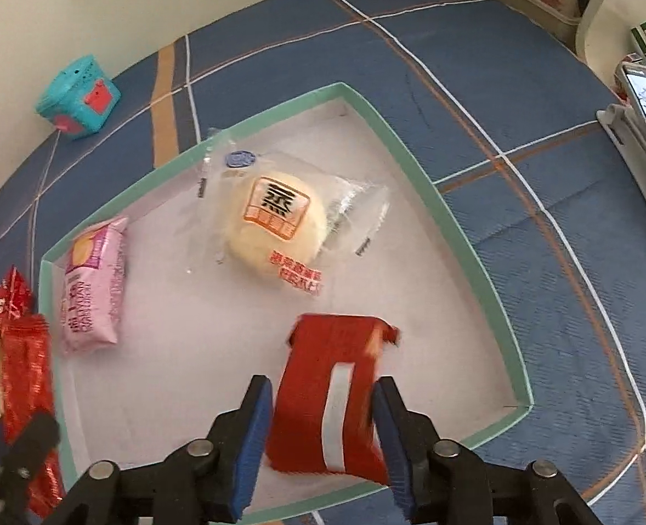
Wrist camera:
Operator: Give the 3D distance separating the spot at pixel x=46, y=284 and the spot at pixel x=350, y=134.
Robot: 274 millimetres
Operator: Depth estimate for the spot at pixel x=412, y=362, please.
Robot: 161 millimetres
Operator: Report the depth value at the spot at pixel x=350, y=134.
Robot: 224 millimetres
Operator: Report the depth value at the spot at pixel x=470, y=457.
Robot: 66 millimetres
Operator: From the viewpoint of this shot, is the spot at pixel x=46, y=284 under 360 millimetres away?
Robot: yes
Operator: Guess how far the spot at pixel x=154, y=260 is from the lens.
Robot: 220 millimetres
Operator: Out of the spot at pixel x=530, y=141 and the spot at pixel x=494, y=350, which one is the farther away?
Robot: the spot at pixel x=530, y=141
